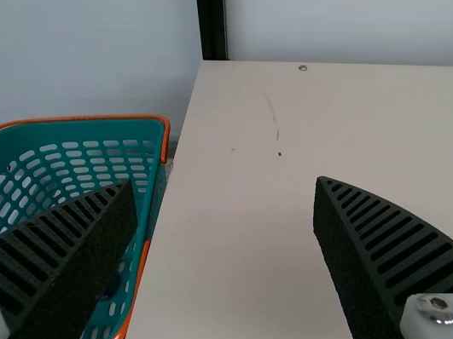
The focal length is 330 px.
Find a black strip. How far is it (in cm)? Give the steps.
Pixel: (212, 20)
Edges: (199, 22), (224, 21)
Apparent size = √((224 − 199)² + (22 − 21)²) = 25 px
Real size ≈ 3.9 cm
Distance = focal length × real size / apparent size = 330 × 3.9 / 25 = 51.5 cm
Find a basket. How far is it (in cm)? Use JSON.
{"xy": [34, 164], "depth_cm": 55.5}
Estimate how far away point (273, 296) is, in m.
0.288
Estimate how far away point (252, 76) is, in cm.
50.5
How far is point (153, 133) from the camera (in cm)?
50.8
